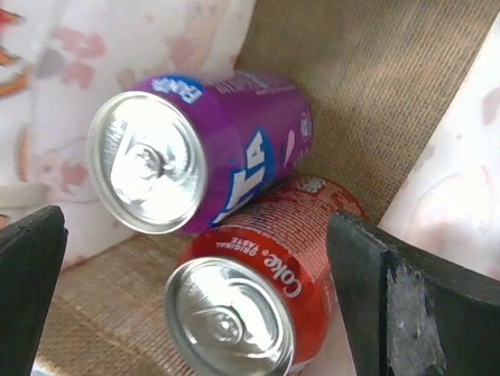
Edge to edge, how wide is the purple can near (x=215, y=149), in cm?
5.8 cm
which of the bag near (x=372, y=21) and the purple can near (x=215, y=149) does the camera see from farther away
The bag
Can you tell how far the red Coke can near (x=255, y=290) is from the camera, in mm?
153 mm
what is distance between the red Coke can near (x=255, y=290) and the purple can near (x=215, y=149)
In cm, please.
5.1 cm
